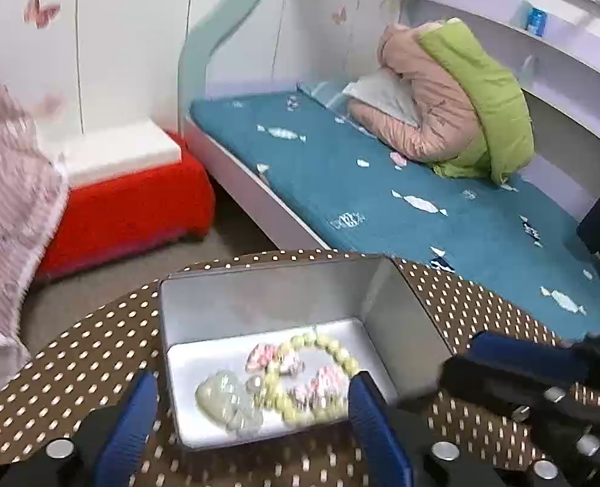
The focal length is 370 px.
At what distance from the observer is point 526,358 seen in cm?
13.5

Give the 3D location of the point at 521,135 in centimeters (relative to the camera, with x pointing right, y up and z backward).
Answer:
(81.6, 40.8, -114.0)

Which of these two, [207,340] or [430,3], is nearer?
[207,340]

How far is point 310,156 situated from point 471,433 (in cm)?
99.4

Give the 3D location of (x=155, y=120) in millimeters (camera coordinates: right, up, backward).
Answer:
(-540, 490, -1302)

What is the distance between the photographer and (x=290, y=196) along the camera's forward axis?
94.3cm

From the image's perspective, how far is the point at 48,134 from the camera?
104.9cm

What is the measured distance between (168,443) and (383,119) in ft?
4.313

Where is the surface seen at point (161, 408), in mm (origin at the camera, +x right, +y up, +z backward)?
(-81, -97, -192)

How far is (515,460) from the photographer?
0.198 meters

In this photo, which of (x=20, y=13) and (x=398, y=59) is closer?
(x=20, y=13)

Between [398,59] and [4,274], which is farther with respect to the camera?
[398,59]

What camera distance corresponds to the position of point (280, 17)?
1320 millimetres

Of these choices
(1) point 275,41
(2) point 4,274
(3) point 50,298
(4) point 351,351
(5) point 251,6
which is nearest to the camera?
(4) point 351,351

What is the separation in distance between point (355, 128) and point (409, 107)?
235 millimetres

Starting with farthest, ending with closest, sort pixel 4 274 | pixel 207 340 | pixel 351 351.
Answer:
pixel 4 274 → pixel 351 351 → pixel 207 340

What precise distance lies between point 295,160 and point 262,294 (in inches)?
35.66

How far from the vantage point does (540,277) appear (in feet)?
2.904

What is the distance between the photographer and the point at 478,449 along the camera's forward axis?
0.666 feet

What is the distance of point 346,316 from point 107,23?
124.9 centimetres

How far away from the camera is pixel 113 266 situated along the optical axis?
1181 millimetres

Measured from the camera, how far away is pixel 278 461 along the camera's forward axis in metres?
0.171

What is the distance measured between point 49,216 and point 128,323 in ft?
2.868
